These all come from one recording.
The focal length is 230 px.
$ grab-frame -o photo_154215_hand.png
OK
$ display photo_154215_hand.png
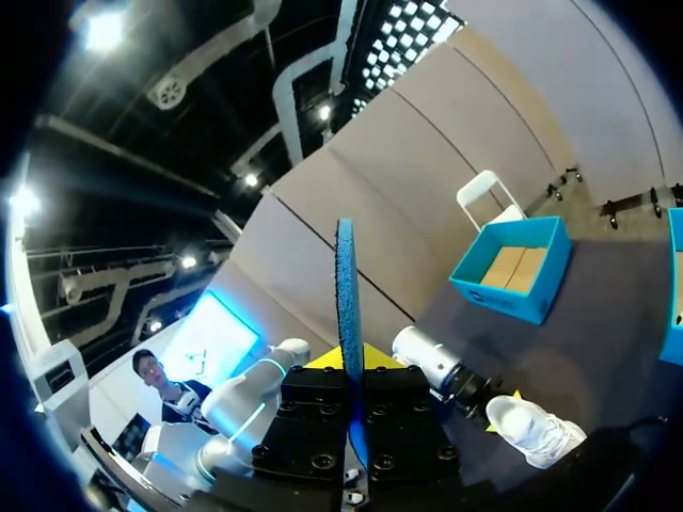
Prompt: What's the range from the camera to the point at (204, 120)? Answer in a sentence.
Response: Measured from the camera, the point at (204, 120) is 3.05 m away.

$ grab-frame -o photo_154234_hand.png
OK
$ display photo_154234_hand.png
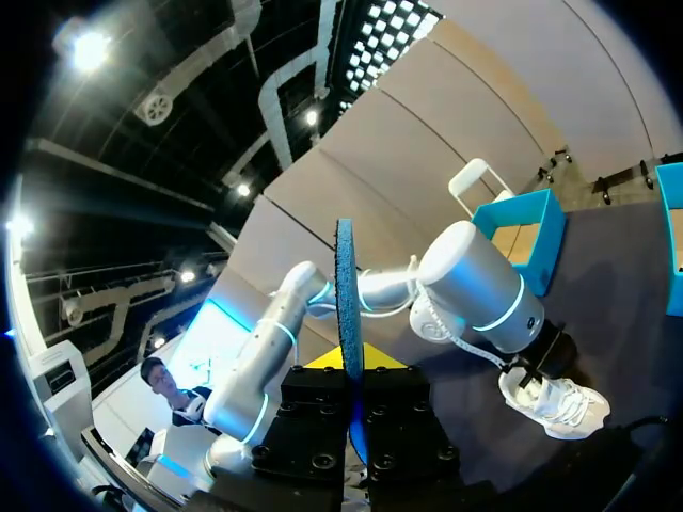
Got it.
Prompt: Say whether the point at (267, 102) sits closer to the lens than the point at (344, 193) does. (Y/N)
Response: N

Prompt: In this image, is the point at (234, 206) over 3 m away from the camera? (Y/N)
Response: Y

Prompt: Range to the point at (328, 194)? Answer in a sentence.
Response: The range from the camera to the point at (328, 194) is 1.75 m.

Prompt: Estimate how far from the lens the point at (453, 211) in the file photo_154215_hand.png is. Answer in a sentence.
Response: The camera is separated from the point at (453, 211) in the file photo_154215_hand.png by 1.91 m.

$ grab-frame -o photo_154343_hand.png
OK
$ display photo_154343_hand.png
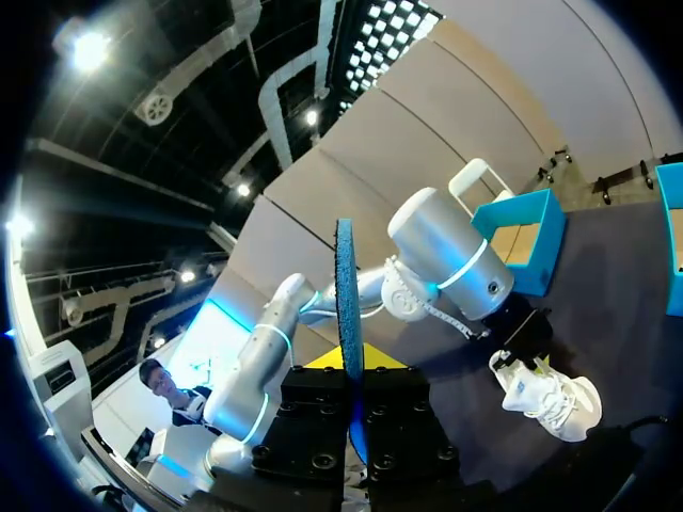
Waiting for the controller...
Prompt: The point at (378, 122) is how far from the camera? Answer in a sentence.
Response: Seen from the camera, the point at (378, 122) lies at a depth of 1.71 m.

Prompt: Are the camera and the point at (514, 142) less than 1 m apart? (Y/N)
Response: N

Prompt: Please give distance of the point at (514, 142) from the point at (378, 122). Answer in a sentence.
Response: As the crow flies, the point at (514, 142) to the point at (378, 122) is 1.38 m.

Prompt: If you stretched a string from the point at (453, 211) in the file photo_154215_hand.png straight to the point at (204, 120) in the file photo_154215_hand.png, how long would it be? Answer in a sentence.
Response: The Euclidean distance from the point at (453, 211) in the file photo_154215_hand.png to the point at (204, 120) in the file photo_154215_hand.png measures 4.75 m.

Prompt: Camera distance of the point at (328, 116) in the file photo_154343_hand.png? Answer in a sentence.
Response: Seen from the camera, the point at (328, 116) in the file photo_154343_hand.png lies at a depth of 5.14 m.

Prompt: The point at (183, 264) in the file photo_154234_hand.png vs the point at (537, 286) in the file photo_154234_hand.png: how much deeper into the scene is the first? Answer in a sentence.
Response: The front-to-back separation from the point at (537, 286) in the file photo_154234_hand.png back to the point at (183, 264) in the file photo_154234_hand.png is 5.06 m.

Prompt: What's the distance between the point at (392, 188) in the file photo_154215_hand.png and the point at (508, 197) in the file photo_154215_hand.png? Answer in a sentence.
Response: distance from the point at (392, 188) in the file photo_154215_hand.png to the point at (508, 197) in the file photo_154215_hand.png is roughly 1.20 m

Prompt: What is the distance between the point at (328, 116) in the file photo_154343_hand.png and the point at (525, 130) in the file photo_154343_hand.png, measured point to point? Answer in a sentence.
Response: The point at (525, 130) in the file photo_154343_hand.png lies at a distance from the point at (328, 116) in the file photo_154343_hand.png of about 5.12 m.

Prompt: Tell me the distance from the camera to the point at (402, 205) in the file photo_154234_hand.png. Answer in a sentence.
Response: Along the camera's viewing axis, the point at (402, 205) in the file photo_154234_hand.png is 1.97 m out.

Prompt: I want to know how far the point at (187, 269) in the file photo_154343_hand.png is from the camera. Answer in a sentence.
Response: The z-distance from the camera to the point at (187, 269) in the file photo_154343_hand.png is 5.57 m.

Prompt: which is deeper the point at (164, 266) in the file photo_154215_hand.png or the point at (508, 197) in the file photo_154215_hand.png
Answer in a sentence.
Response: Of the point at (164, 266) in the file photo_154215_hand.png and the point at (508, 197) in the file photo_154215_hand.png, the one sitting further away is the point at (164, 266) in the file photo_154215_hand.png.

